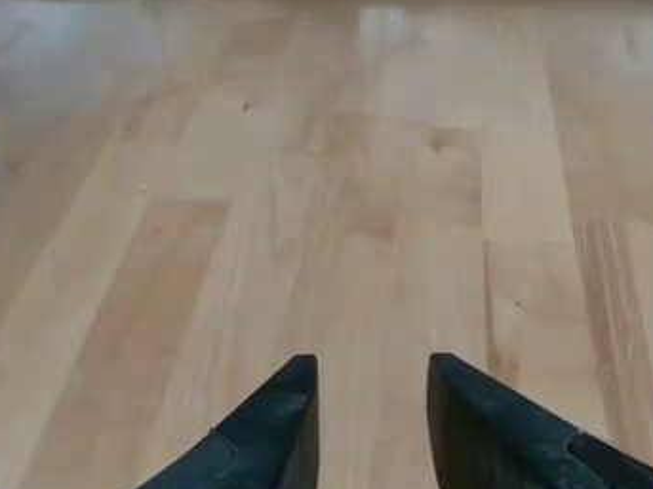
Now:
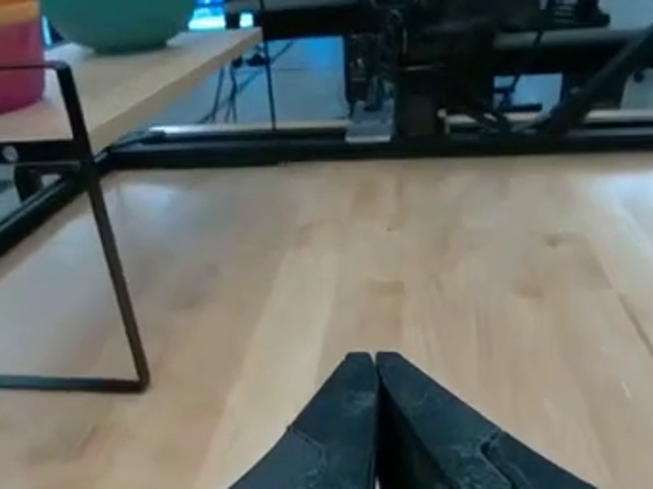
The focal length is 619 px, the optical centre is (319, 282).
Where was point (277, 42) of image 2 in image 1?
out of view
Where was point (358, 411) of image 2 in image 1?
on the gripper
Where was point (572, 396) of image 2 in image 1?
[366, 411]
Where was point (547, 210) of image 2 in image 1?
[451, 86]
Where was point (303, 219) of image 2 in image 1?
[147, 84]
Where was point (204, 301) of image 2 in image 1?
out of view
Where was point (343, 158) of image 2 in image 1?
out of view
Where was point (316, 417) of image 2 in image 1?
on the gripper
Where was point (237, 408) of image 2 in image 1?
out of view
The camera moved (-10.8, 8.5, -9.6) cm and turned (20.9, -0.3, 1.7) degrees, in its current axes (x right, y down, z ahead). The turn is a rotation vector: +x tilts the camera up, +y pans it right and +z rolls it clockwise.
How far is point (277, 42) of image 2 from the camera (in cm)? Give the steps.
Match in image 1: out of view, so can't triangulate
Depth by eye ≈ 102.9 cm
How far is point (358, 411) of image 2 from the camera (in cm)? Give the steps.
Match in image 1: it moves with the camera, so can't triangulate
Depth by eye ≈ 8.1 cm
